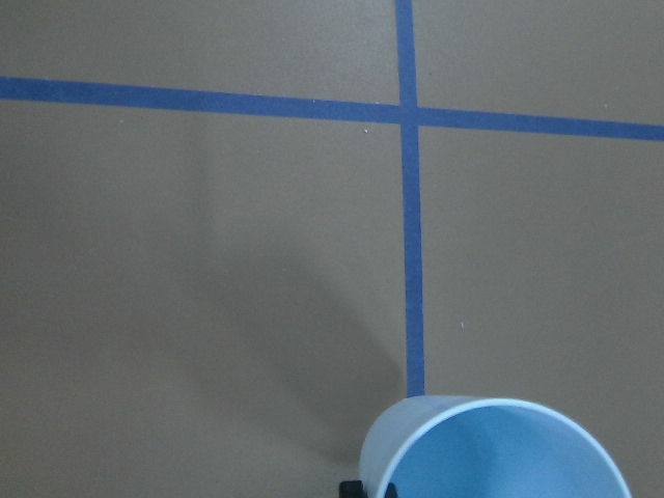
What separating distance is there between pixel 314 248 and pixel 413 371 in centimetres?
8.2

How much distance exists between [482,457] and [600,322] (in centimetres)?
11.9

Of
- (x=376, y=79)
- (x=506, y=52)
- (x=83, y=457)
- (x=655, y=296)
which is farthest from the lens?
(x=655, y=296)

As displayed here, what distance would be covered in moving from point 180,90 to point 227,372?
0.13m

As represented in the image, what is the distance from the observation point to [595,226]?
0.28 metres

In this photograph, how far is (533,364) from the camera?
0.879 ft

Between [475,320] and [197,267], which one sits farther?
[475,320]

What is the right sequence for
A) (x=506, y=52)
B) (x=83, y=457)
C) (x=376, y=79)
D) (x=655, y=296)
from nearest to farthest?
1. (x=83, y=457)
2. (x=376, y=79)
3. (x=506, y=52)
4. (x=655, y=296)

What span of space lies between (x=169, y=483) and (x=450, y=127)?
0.23m

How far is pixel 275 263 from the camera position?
233mm

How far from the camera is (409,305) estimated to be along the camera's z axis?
0.821 ft

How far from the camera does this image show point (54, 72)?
212mm

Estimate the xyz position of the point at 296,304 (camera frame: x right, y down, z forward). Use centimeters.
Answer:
(-1.7, 2.6, 23.5)

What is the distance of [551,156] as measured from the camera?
0.906 ft

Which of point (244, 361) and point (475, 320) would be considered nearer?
point (244, 361)

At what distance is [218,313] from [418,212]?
11.4 centimetres

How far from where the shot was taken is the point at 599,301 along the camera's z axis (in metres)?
0.28

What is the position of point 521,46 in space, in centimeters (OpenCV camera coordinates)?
(10.8, -11.7, 27.4)

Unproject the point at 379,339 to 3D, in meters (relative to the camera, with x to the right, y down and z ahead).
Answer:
(0.024, 0.045, 0.245)

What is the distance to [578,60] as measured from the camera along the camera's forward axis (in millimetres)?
283

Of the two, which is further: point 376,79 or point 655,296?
point 655,296

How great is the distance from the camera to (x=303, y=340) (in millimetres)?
235

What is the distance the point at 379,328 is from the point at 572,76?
18.7cm
